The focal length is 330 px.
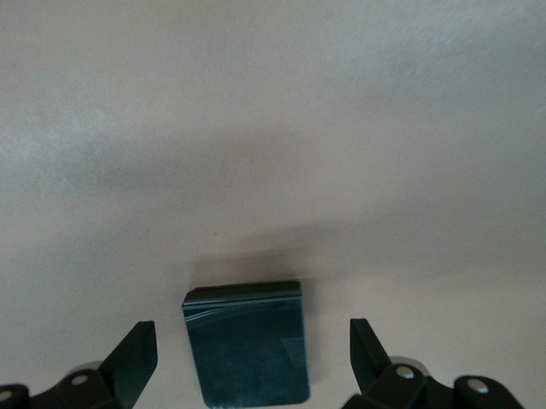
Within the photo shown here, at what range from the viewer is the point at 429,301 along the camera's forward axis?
0.686ft

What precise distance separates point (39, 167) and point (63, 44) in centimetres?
6.9

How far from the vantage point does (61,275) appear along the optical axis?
0.678 ft

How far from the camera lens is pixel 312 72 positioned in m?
0.171

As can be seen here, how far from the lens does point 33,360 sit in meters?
0.225

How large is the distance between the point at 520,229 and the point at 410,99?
0.105 meters

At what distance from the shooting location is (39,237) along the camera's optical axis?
0.654 feet

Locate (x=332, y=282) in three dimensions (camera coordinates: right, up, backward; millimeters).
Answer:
(36, -48, -206)

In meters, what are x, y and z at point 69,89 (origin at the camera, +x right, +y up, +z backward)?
(-0.110, 0.062, -0.175)

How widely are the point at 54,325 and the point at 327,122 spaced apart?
0.218m

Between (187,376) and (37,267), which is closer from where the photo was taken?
(37,267)

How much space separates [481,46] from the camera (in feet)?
0.548

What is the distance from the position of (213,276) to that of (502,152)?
183mm

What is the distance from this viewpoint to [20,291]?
0.210 metres

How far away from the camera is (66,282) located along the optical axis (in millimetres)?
208

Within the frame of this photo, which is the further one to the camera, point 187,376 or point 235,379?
point 187,376

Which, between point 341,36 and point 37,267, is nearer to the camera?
point 341,36

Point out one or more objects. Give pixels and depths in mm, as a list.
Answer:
- black phone [247,349]: 201 mm
